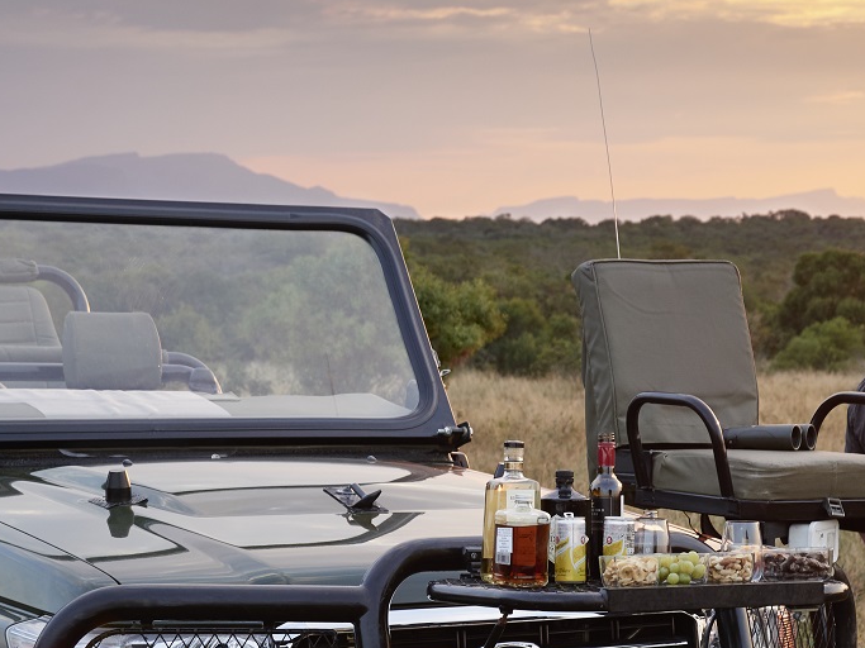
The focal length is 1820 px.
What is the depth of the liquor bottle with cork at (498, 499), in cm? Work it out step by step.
Endpoints: (524, 443), (481, 556)
Actual size ~ 23.4 cm
Size in the image = sqrt((524 - 481)**2 + (556 - 443)**2) = 121 px
Depth = focal length * actual size / size in the image = 1820 * 23.4 / 121 = 352.0 cm
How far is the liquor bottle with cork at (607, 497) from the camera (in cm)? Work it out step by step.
Endpoints: (602, 437), (602, 569)
Actual size ~ 26.3 cm
Size in the image = 569 - 437 = 132 px
Depth = focal length * actual size / size in the image = 1820 * 26.3 / 132 = 362.6 cm
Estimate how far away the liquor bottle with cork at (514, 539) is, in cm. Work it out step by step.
Endpoints: (520, 478), (517, 586)
Actual size ~ 20.7 cm
Size in the image = sqrt((520 - 517)**2 + (586 - 478)**2) = 108 px
Depth = focal length * actual size / size in the image = 1820 * 20.7 / 108 = 348.8 cm
